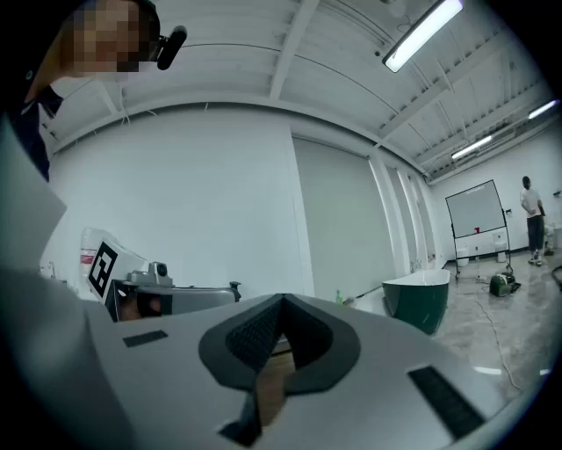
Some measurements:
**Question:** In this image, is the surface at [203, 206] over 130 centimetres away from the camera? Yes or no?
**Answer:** no

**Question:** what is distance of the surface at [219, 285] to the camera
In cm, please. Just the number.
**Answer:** 81.9

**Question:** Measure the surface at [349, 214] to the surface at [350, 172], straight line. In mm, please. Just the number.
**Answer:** 710

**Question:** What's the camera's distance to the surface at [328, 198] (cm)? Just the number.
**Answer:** 152.6

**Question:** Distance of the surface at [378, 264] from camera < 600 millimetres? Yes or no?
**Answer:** no

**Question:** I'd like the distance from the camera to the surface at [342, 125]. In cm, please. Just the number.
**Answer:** 157.0

